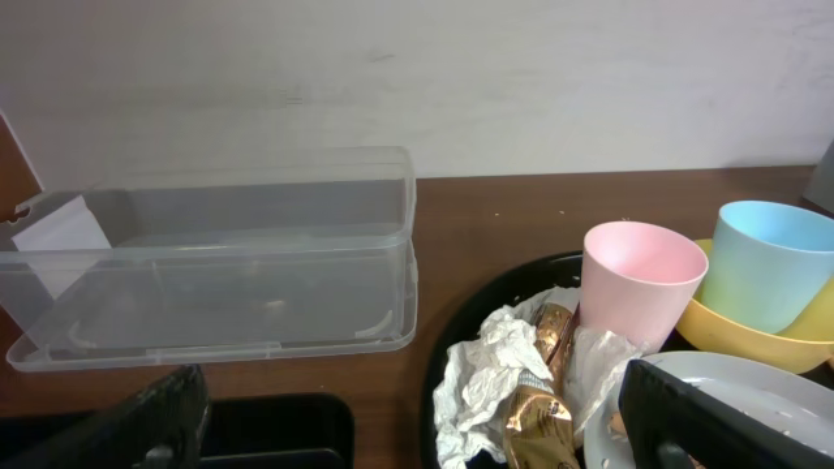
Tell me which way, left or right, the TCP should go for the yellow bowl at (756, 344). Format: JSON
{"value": "right"}
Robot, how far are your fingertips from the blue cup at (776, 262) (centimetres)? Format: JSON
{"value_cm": 31.3}
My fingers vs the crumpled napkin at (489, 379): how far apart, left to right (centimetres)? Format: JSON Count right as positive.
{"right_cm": 4.6}
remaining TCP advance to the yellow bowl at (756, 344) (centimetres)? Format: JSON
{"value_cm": 15.2}
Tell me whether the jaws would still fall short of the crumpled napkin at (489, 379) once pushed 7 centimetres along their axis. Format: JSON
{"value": true}
